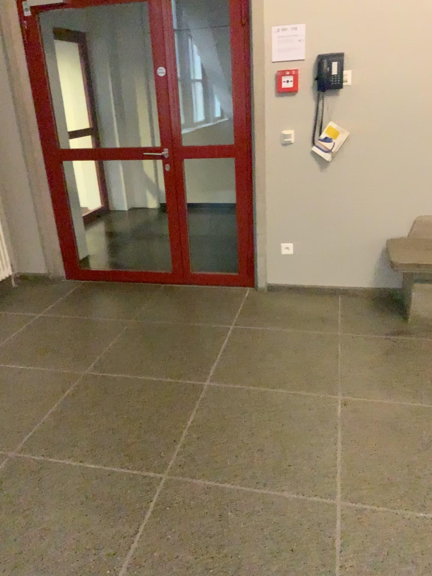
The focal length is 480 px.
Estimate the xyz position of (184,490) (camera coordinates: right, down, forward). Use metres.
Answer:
(-0.12, 0.82, 1.88)

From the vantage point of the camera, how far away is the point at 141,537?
66.6 inches

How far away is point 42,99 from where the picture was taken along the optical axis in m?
3.66

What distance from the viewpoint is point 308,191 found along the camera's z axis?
339 cm

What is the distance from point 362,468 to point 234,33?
8.98 ft

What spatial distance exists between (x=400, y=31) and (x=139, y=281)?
2.58m

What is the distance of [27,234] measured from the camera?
409 cm

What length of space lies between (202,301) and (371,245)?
1.29 m

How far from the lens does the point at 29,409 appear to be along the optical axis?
7.99 ft

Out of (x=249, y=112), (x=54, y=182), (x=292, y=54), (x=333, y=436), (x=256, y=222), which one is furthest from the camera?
(x=54, y=182)

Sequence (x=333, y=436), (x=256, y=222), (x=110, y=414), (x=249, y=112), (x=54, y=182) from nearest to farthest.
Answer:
(x=333, y=436)
(x=110, y=414)
(x=249, y=112)
(x=256, y=222)
(x=54, y=182)

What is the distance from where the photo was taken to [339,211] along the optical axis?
338 cm

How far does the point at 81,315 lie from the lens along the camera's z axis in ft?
11.5

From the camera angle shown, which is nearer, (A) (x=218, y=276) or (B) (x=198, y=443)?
(B) (x=198, y=443)

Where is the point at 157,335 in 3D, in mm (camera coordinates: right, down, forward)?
(-376, 350, 3131)

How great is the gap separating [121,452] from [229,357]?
0.92 metres

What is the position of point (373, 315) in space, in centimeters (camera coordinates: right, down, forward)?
(107, 23, 325)

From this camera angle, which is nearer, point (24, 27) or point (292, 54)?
point (292, 54)

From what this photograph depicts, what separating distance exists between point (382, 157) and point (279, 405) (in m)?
1.82

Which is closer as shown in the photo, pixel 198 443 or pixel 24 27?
pixel 198 443

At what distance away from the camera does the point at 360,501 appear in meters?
1.79

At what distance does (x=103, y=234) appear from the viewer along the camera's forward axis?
4926 mm

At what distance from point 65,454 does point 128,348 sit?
3.11ft
